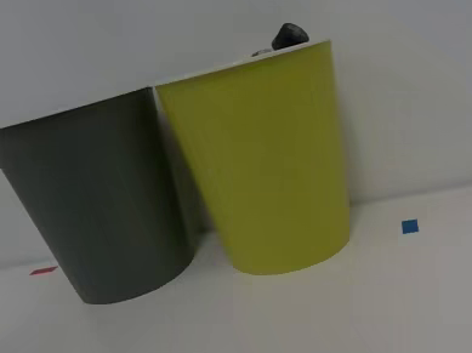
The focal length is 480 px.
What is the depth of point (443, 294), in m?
0.432
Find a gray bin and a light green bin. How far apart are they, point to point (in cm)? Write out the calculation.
Gray bin: at (104, 193), depth: about 51.7 cm
Light green bin: at (262, 161), depth: about 48.4 cm
Difference across the image: about 17.6 cm
Depth difference = 51.7 - 48.4 = 3.3 cm
Total distance = sqrt(difference across the image^2 + depth difference^2) = sqrt(17.6^2 + 3.3^2) = 17.9 cm
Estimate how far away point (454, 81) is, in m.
0.605
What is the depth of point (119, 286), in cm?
57.3
